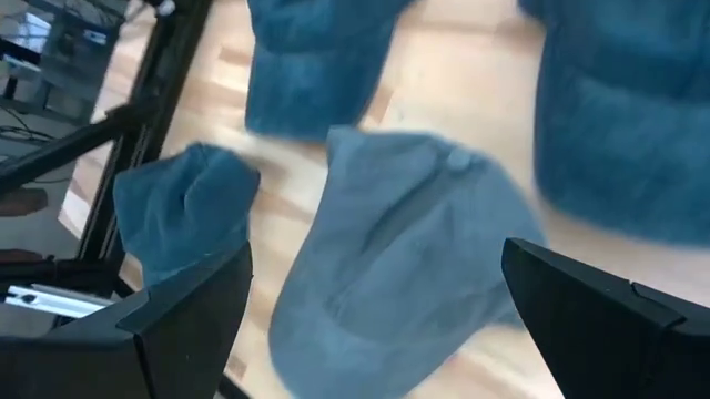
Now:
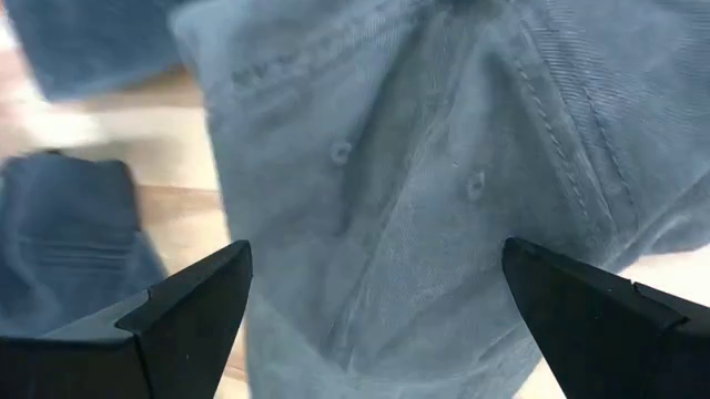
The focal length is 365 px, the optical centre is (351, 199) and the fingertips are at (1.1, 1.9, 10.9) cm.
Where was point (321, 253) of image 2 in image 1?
[345, 260]
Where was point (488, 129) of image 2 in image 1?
[437, 229]
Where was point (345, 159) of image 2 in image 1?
[382, 221]
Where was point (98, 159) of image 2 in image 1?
[249, 165]
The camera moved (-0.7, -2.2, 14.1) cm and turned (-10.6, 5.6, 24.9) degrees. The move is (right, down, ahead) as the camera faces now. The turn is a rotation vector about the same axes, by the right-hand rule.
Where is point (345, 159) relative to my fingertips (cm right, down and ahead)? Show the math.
Same point in image 1: (382, 221)
Lens distortion: small, but the point shifts too little to triangulate reliably
Estimated depth ≈ 12.0 cm
Right of the camera = (x - centre x) × depth / focal length = (345 - 351) × 12.0 / 365 = -0.2 cm
Down from the camera = (y - centre y) × depth / focal length = (159 - 199) × 12.0 / 365 = -1.3 cm
From the fingertips = (right, down, depth) - fingertips = (-0.2, -1.3, 12.0) - (1.1, 1.9, 10.9) = (-1.3, -3.2, 1.1) cm
Is that point where the fingertips would close? no
